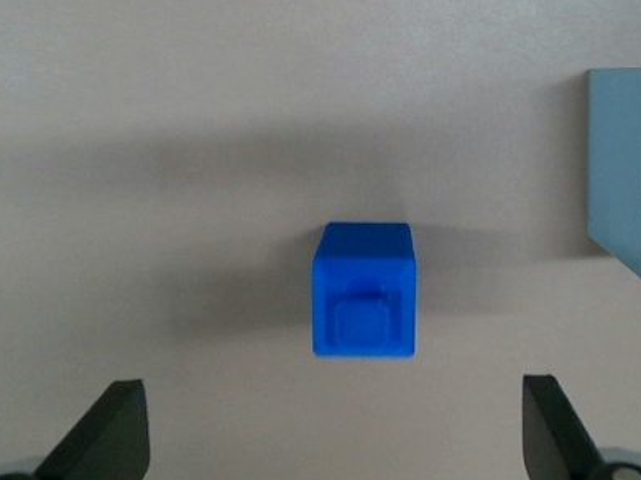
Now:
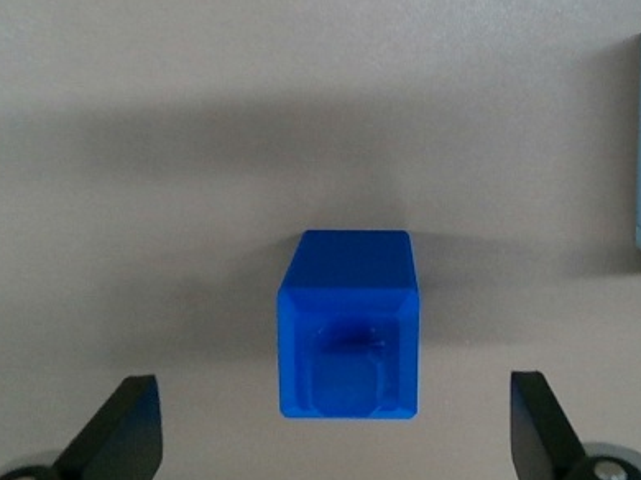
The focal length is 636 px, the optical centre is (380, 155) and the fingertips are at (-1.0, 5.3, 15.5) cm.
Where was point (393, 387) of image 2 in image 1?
[396, 332]
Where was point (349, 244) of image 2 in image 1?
[363, 232]
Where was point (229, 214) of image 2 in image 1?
[268, 211]
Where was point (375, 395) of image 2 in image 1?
[384, 333]
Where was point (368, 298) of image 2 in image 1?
[379, 266]
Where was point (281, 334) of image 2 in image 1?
[315, 292]
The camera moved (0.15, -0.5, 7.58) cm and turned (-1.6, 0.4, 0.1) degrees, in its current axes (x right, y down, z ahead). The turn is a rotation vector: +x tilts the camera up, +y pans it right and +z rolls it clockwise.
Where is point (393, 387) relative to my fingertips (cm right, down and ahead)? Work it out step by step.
Match in image 1: (396, 332)
Lens distortion: small
Without the rotation = (396, 332) rotated by (1.6, -0.4, -0.1) degrees = (392, 313)
Parallax in y = 313 - 387 = -74 px
Pixels from centre = 313 - 155 = 158 px
Depth = (focal length * move down - pixels from centre * move ahead) / parallax = (636 * (-0.5) - 158 * 7.58) / (-74) = (-318 - 1197.64) / (-74) = -1515.64 / (-74) = 20.5 cm
Right of the camera = (x - centre x) * depth / focal length = (393 - 380) * 20.5 / 636 = 0.4 cm
Down from the camera = (y - centre y) * depth / focal length = (387 - 155) * 20.5 / 636 = 7.5 cm
From the fingertips = (right, down, depth) - fingertips = (0.4, 7.5, 20.5) - (-1.0, 5.3, 15.5) = (1.4, 2.2, 5.0) cm
Would closing now pinch that exact spot? no
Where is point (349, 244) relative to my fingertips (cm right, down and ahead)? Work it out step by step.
Match in image 1: (363, 232)
Lens distortion: small
Without the rotation = (363, 232) rotated by (1.6, -0.4, -0.1) degrees = (359, 214)
Parallax in y = 214 - 244 = -30 px
Pixels from centre = 214 - 155 = 59 px
Depth = (focal length * move down - pixels from centre * move ahead) / parallax = (636 * (-0.5) - 59 * 7.58) / (-30) = (-318 - 447.22) / (-30) = -765.22 / (-30) = 25.5 cm
Right of the camera = (x - centre x) * depth / focal length = (349 - 380) * 25.5 / 636 = -1.2 cm
Down from the camera = (y - centre y) * depth / focal length = (244 - 155) * 25.5 / 636 = 3.6 cm
From the fingertips = (right, down, depth) - fingertips = (-1.2, 3.6, 25.5) - (-1.0, 5.3, 15.5) = (-0.2, -1.7, 10.0) cm
Would closing now pinch that exact spot? no
